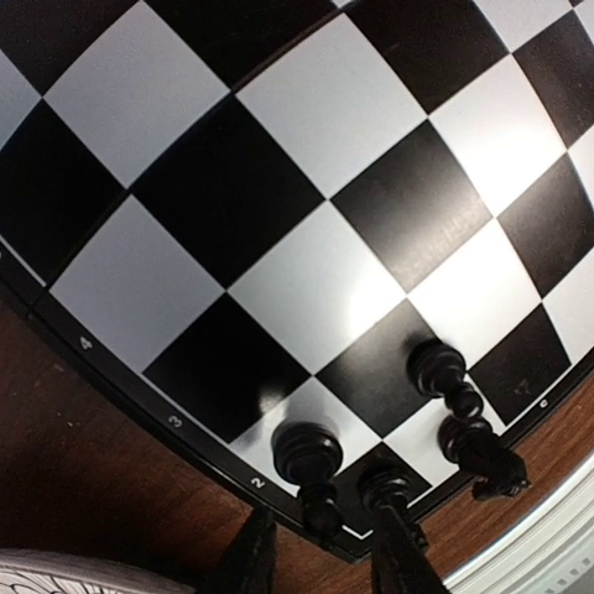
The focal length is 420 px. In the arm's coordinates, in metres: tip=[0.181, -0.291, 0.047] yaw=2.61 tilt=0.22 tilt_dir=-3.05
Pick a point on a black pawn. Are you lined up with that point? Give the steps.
Black pawn: pixel (307, 452)
Going straight down, the gripper lands at: (325, 525)
Offset right in the picture ~ -0.002 m
Offset up in the picture ~ 0.012 m
Picture right, in the arm's axes = (cos(yaw), sin(yaw)) = (cos(2.61), sin(2.61)) = (-0.862, 0.507)
Picture up, in the arm's axes = (-sin(yaw), cos(yaw)) = (-0.507, -0.862)
Move = offset right * picture right + offset up * picture up = -0.002 * (-0.862, 0.507) + 0.012 * (-0.507, -0.862) = (-0.004, -0.011) m
New position = tip + move = (0.181, -0.291) + (-0.004, -0.011) = (0.177, -0.302) m
Length of the move = sqrt((-0.004)**2 + (-0.011)**2) = 0.012 m
Lined up (within 0.02 m)? 0.012 < 0.02, so yes
